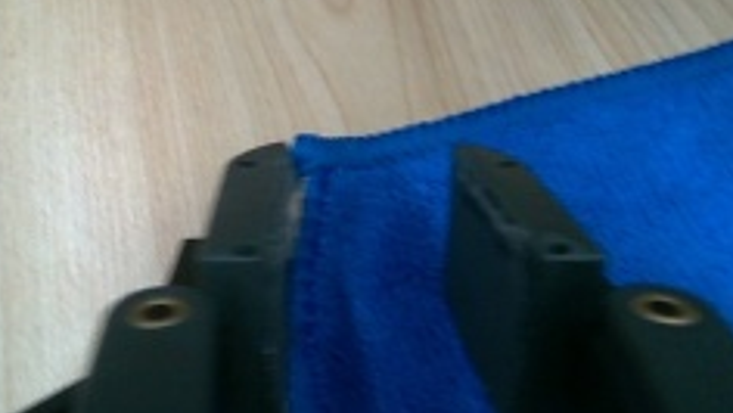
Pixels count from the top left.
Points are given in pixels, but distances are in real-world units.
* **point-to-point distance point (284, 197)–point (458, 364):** 3.1 cm.
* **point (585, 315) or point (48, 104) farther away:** Point (48, 104).
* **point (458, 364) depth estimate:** 8.9 cm.
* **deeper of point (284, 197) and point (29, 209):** Point (29, 209).
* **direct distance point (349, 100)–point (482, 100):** 2.5 cm.
